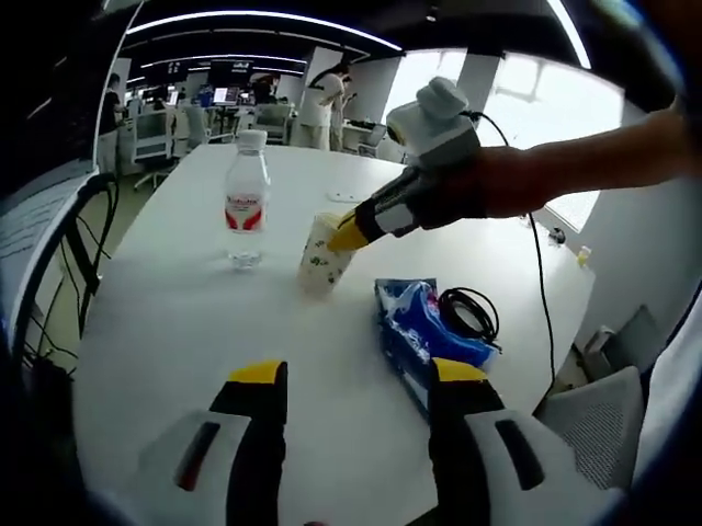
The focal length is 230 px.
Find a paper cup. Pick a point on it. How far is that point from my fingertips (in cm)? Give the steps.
Where the fingertips would meet: pixel (353, 350), depth ≈ 12.4 cm
Paper cup: pixel (323, 267), depth ≈ 26.4 cm
Ahead = object depth - fingertip depth = 26.4 - 12.4 = 14.0 cm
Right of the fingertips ≈ -3.8 cm
Down from the fingertips ≈ -4.3 cm
Distance = √(ahead² + right² + down²) = √(14.0² + (-3.8)² + (-4.3)²) = 15.1 cm
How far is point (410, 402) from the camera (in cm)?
19.8
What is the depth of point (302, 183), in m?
0.578
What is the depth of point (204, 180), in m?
0.471
